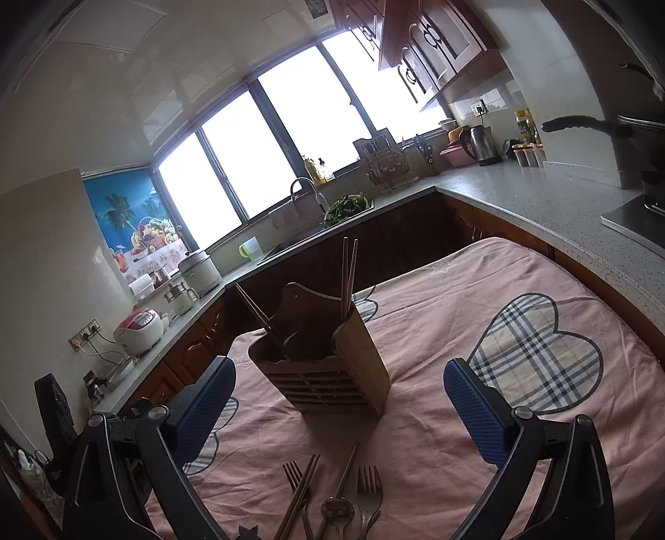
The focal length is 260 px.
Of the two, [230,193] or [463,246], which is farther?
[230,193]

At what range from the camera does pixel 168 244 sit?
2.02m

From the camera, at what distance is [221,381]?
9.6 cm

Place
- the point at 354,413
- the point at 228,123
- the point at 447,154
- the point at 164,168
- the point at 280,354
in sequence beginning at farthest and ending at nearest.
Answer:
the point at 164,168 → the point at 228,123 → the point at 447,154 → the point at 280,354 → the point at 354,413

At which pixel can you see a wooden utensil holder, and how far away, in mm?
(328, 370), 277 mm

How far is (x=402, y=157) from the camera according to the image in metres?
1.48

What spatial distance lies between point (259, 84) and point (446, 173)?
170.9 cm

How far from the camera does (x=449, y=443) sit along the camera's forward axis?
8.46 inches

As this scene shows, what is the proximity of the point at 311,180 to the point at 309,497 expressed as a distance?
5.931 ft

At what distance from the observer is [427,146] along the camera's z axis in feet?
4.61

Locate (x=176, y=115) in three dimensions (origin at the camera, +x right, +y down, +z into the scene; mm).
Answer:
(-1400, -1476, 1522)

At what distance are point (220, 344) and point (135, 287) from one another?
0.84 m

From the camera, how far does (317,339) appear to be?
1.047ft

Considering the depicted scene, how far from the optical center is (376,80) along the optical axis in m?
1.55

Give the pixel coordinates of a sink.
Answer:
(318,227)

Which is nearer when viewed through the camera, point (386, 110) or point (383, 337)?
point (383, 337)

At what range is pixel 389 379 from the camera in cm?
34.7

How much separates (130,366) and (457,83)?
2.18 metres

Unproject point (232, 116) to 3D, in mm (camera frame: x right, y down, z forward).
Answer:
(-946, -1504, 1784)

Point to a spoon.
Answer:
[337,509]
